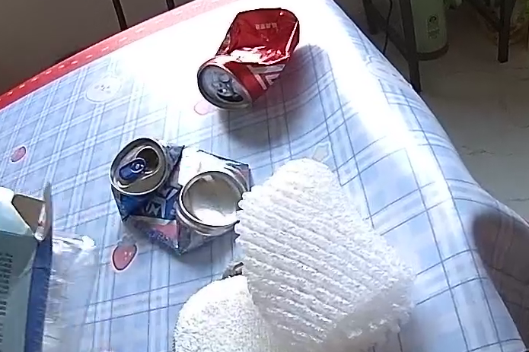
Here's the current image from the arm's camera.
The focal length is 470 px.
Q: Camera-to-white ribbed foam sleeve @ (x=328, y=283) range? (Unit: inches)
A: 8.7 in
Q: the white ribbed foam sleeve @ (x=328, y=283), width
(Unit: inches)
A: 2.8 in
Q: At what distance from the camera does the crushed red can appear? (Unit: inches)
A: 15.6 in
